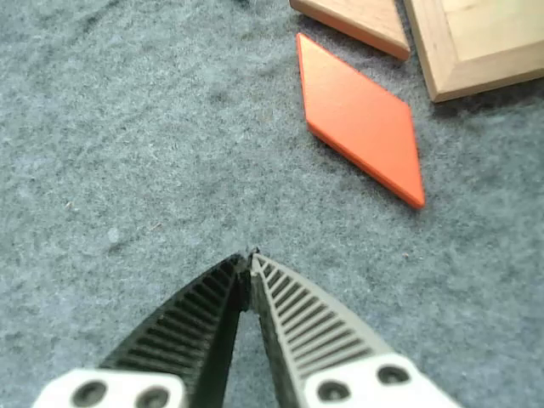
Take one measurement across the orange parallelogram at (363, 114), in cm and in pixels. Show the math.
Actual size ~ 2.6 cm
Edges: (336, 152), (382, 88)
Size in pixels = sqrt((382 - 336)**2 + (152 - 88)**2) = 79 px
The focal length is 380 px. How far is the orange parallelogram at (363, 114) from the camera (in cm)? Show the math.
Distance = focal length * actual size / size in pixels = 380 * 2.6 / 79 = 12.5 cm
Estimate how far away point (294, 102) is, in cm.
14.5
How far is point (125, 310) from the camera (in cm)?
14.7
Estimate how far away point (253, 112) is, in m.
0.147
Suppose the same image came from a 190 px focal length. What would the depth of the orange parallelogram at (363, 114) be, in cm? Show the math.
Distance = focal length * actual size / size in pixels = 190 * 2.6 / 79 = 6.3 cm
